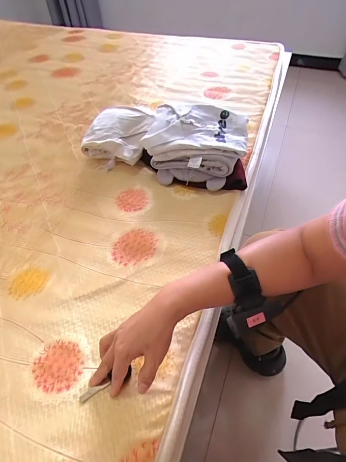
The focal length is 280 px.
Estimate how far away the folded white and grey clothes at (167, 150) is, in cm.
65.5
